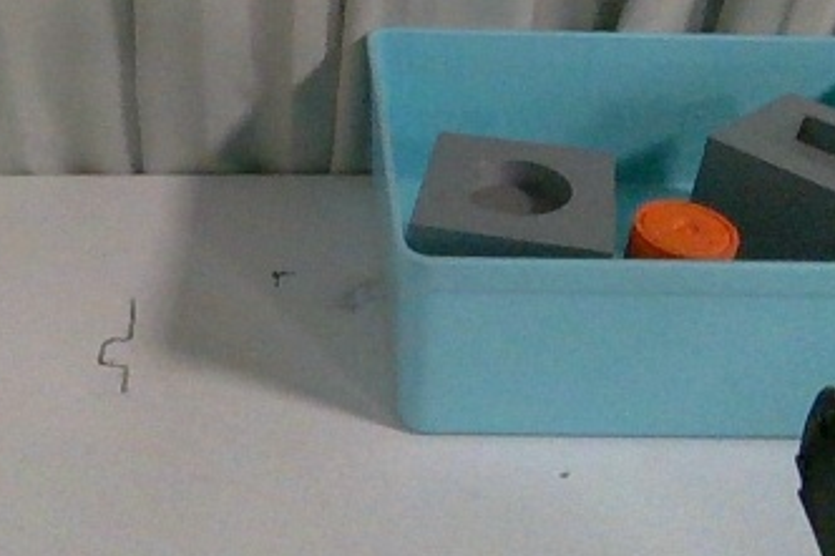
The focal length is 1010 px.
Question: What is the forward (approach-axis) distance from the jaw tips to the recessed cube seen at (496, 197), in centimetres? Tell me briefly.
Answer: About 33.9 cm along the axis.

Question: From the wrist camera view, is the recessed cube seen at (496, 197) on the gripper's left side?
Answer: No.

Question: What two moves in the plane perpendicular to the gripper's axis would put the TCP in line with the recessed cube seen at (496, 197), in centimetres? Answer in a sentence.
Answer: It's 9.6 cm to the right and 17.6 cm down in the gripper's frame.

